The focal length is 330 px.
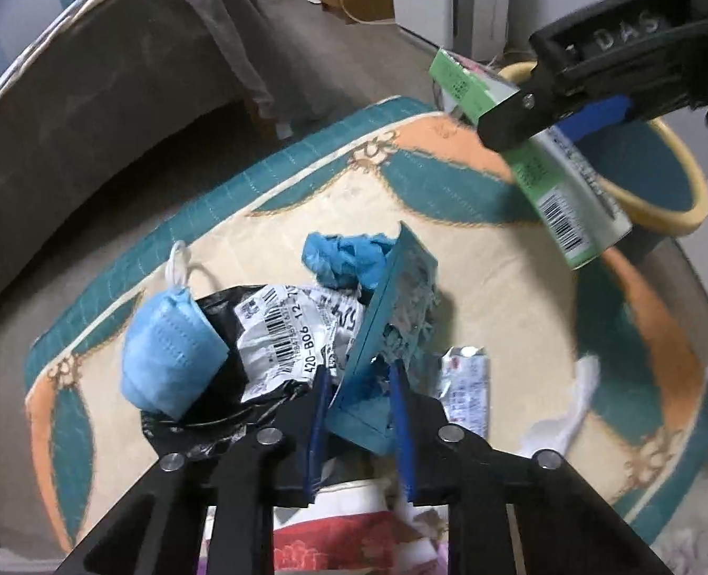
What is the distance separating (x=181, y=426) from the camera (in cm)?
12.9

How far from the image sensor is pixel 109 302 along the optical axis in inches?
8.29

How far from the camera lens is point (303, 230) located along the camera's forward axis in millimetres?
221

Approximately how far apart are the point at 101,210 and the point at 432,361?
3.007ft

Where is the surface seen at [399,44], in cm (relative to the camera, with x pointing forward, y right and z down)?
(90.0, 15.3, -85.7)

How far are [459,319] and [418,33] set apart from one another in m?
1.106

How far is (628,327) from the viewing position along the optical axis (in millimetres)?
149

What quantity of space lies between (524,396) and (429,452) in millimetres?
110

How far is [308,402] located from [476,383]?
0.099 metres

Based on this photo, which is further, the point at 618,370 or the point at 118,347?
the point at 118,347

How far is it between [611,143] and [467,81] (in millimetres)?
352

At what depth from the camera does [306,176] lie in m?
0.239

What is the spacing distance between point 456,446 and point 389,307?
0.071 metres

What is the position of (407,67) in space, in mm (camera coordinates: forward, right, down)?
(790, 154, -651)

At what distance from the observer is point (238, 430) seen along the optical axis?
0.407ft

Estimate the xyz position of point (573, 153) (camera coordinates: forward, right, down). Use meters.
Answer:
(0.132, 0.116, -0.072)

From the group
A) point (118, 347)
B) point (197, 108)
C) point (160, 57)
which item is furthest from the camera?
point (197, 108)

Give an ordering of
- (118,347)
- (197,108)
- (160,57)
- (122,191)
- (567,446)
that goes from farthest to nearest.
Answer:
1. (122,191)
2. (197,108)
3. (160,57)
4. (118,347)
5. (567,446)

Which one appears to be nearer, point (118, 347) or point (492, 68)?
point (118, 347)

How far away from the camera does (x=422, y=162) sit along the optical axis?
0.765 feet

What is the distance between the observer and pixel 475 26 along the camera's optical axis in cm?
67.7

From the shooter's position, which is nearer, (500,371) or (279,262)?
(500,371)

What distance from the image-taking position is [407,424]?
3.19 inches
